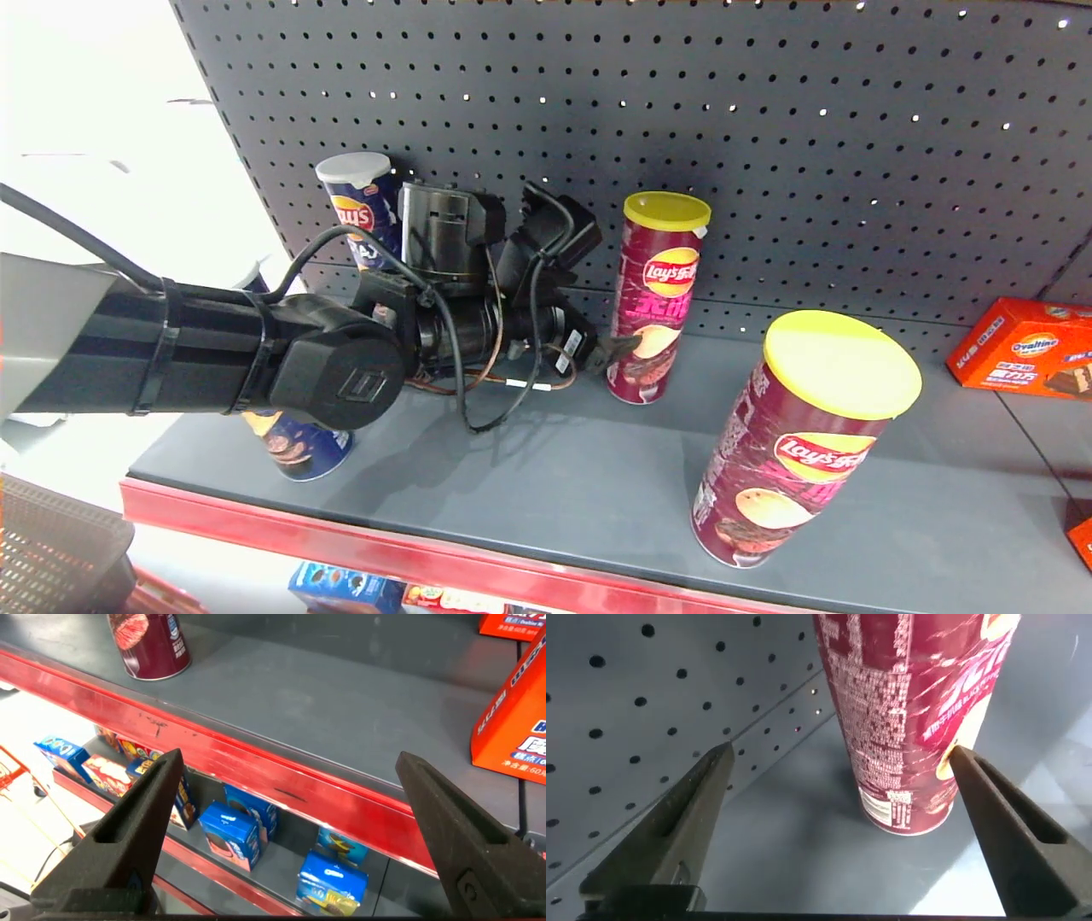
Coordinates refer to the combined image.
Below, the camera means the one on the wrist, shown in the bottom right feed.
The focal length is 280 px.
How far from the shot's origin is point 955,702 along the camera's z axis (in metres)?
0.102

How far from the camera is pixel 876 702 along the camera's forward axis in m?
0.103

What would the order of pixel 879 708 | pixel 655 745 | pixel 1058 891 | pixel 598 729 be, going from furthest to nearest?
1. pixel 655 745
2. pixel 598 729
3. pixel 879 708
4. pixel 1058 891

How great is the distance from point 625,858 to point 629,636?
0.093 m

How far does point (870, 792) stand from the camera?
16.5 cm

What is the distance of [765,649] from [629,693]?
0.075 meters

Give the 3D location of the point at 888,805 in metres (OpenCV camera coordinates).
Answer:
(0.041, 0.021, 0.165)

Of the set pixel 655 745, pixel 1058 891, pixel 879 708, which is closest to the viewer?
pixel 1058 891

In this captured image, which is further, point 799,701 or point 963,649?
point 799,701

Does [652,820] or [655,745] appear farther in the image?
[655,745]

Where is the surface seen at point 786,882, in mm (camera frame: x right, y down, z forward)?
(-22, 79, 197)

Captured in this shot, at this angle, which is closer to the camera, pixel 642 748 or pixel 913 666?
pixel 913 666

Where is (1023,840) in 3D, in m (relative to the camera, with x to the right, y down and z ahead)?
(0.059, 0.020, 0.080)

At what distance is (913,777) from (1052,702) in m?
0.194

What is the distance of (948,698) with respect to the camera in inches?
3.89

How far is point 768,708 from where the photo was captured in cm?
19.4

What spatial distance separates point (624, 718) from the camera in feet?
0.434

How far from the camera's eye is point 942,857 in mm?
189

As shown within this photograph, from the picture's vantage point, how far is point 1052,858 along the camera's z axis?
2.85 inches

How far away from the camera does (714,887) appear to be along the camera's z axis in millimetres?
200

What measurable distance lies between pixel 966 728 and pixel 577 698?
16.3cm

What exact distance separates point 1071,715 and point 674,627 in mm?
293

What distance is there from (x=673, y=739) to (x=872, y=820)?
0.456 ft
